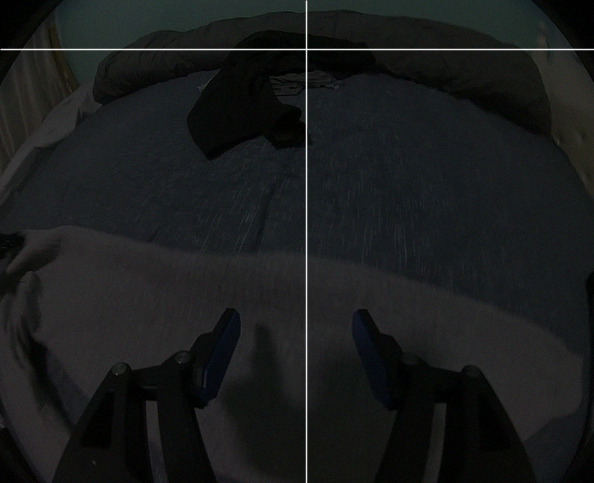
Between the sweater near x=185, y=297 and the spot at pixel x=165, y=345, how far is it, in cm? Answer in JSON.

{"answer_cm": 3.9}

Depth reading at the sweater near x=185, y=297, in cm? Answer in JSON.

{"answer_cm": 15.1}

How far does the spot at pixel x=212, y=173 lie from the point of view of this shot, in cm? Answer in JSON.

{"answer_cm": 24.5}

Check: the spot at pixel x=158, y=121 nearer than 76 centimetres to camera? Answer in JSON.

{"answer": true}

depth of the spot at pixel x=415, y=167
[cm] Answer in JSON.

{"answer_cm": 24.2}

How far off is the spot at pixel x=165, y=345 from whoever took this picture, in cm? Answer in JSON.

{"answer_cm": 13.3}

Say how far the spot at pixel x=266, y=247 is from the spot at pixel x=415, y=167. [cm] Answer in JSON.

{"answer_cm": 20.7}

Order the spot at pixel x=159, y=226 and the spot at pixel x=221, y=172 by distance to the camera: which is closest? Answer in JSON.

{"answer": "spot at pixel x=159, y=226"}

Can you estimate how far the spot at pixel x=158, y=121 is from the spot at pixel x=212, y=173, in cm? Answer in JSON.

{"answer_cm": 28.5}

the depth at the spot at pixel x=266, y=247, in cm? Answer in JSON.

{"answer_cm": 19.0}

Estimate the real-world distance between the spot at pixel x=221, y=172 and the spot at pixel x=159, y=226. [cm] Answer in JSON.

{"answer_cm": 9.5}

